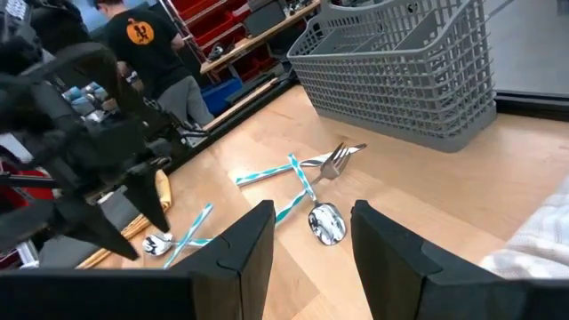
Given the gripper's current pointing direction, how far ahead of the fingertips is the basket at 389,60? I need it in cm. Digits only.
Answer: 23.3
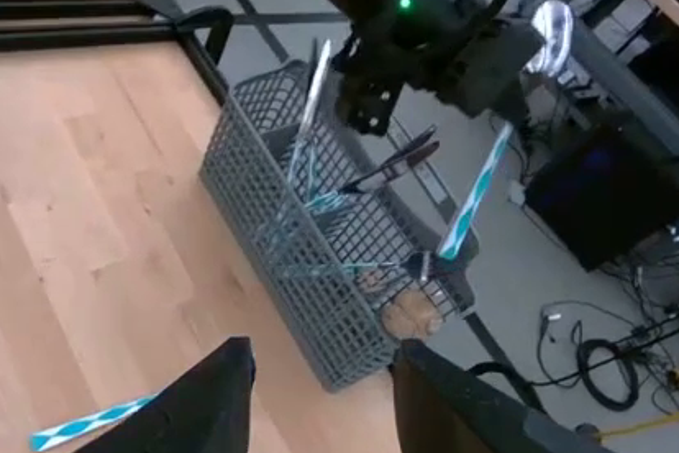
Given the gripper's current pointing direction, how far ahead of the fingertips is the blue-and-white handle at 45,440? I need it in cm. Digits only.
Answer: 25.4
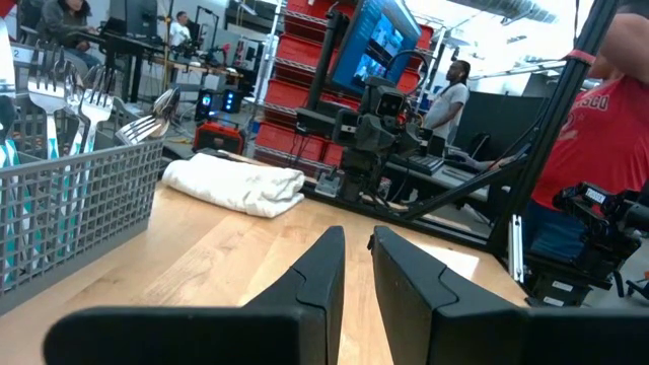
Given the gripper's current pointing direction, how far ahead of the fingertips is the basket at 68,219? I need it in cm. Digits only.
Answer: 17.9
